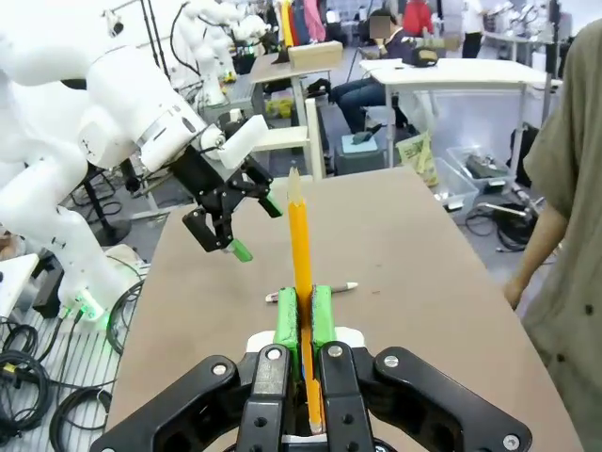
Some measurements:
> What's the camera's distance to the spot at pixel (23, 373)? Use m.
The distance between the lens and the spot at pixel (23, 373) is 0.538 meters.
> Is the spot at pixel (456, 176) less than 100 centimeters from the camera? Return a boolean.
false
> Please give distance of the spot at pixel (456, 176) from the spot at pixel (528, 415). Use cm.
The segment joining the spot at pixel (456, 176) and the spot at pixel (528, 415) has a length of 197.6 centimeters.
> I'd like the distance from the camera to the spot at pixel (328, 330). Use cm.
The range from the camera to the spot at pixel (328, 330) is 12.4 centimeters.
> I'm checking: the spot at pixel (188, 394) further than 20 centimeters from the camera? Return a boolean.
false
